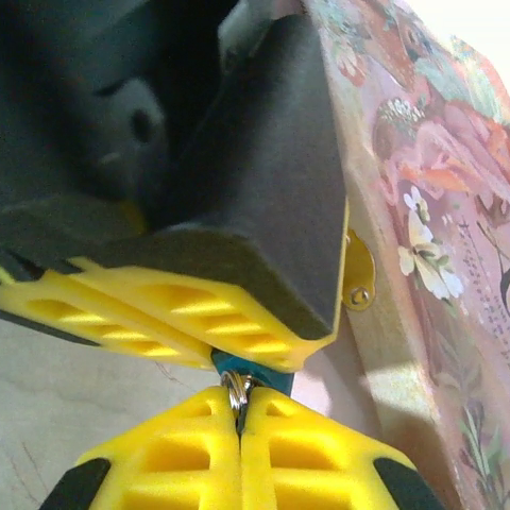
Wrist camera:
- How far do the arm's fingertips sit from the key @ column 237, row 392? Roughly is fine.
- 0.01 m.
